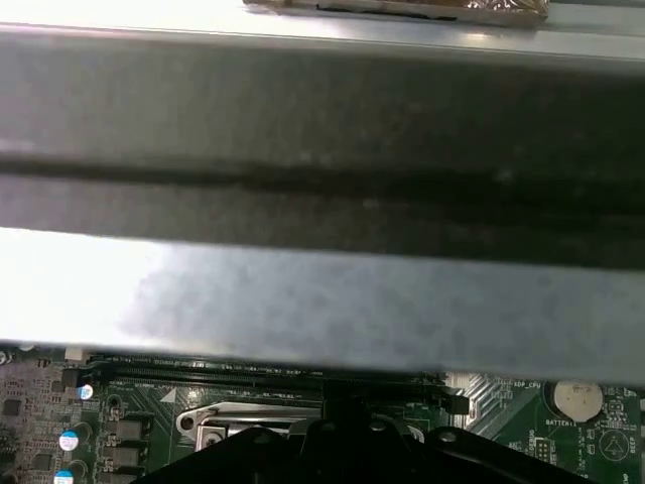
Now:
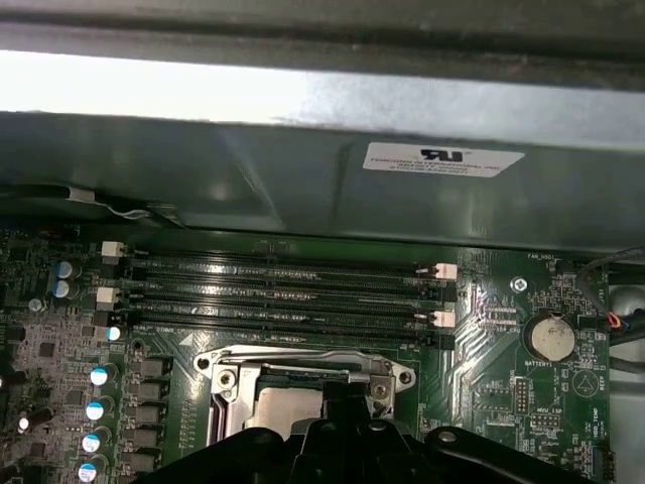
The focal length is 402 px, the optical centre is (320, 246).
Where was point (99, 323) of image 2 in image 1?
[68, 383]
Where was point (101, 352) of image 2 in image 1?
[72, 410]
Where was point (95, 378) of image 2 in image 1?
[65, 443]
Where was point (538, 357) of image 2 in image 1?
[561, 416]
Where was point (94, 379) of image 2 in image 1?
[64, 444]
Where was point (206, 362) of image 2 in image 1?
[190, 422]
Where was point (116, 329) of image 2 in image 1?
[89, 387]
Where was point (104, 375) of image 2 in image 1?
[75, 440]
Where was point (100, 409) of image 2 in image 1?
[70, 478]
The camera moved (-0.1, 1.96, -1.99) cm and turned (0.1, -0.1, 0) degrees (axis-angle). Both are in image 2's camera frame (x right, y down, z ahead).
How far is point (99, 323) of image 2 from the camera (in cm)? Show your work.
Same point in image 1: (68, 383)
Lens distortion: small
Corrected for the turn = (68, 383) rotated by (-0.1, 0.1, 0) degrees = (69, 384)
Shift in y = 384 - 323 = 61 px
Pixels from centre = 384 - 246 = 138 px
Depth = (focal length * move down - pixels from centre * move ahead) / shift = (402 * 1.96 - 138 * (-1.99)) / 61 = (787.92 - (-274.62)) / 61 = 1062.54 / 61 = 17.4 cm
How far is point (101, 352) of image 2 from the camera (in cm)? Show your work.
Same point in image 1: (72, 410)
Lens distortion: small
Corrected for the turn = (72, 410) rotated by (-0.1, 0.1, 0) degrees = (73, 411)
Shift in y = 411 - 352 = 59 px
Pixels from centre = 411 - 246 = 165 px
Depth = (focal length * move down - pixels from centre * move ahead) / shift = (402 * 1.96 - 165 * (-1.99)) / 59 = (787.92 - (-328.35)) / 59 = 1116.27 / 59 = 18.9 cm
